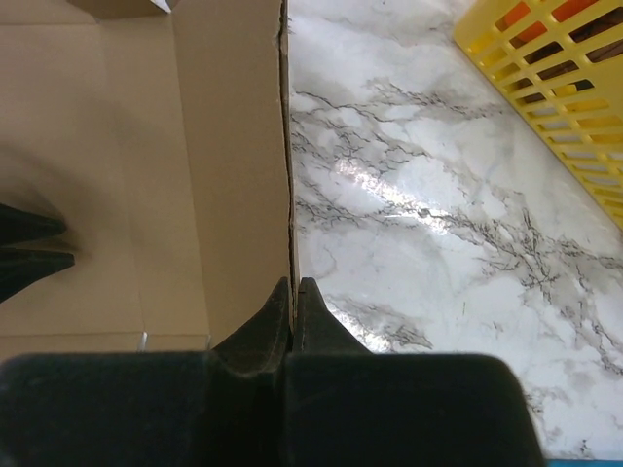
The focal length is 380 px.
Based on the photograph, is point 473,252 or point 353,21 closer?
point 353,21

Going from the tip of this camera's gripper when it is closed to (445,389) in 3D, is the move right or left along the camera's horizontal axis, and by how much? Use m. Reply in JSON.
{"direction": "right", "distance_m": 0.017}

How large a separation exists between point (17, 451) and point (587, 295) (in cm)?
44.7

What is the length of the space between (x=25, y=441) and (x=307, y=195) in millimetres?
306

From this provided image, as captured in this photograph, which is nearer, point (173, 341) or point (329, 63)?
point (329, 63)

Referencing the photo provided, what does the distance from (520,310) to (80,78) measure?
1.396 feet

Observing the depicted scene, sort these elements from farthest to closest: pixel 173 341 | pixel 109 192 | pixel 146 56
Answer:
pixel 173 341
pixel 109 192
pixel 146 56

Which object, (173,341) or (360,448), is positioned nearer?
(360,448)

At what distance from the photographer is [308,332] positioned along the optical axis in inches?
3.55

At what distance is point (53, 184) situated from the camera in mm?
300

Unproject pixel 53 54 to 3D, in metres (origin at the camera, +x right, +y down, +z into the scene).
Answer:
(-0.190, -0.131, 0.274)

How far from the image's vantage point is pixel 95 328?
1.073 feet

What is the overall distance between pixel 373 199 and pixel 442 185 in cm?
6.3

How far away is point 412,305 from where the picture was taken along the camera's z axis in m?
0.357

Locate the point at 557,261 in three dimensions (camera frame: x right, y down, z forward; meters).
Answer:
(0.230, 0.024, 0.359)

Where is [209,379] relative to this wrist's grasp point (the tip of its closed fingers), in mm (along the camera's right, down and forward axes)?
(-4, -5, -111)

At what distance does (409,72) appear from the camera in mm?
318

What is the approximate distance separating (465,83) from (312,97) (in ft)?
0.430

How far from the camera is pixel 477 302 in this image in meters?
0.361

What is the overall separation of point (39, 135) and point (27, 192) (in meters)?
0.048

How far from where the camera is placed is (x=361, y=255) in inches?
13.57

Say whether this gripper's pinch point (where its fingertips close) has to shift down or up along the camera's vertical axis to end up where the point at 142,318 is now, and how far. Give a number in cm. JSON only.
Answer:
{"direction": "down", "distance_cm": 5.3}

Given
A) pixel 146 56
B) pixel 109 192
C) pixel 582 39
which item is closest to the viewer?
pixel 582 39

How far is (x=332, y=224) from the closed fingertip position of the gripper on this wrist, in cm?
19.2

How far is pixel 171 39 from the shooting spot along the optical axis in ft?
0.892

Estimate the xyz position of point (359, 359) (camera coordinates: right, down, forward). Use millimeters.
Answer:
(4, 11, 34)

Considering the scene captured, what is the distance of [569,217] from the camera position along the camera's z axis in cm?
35.1
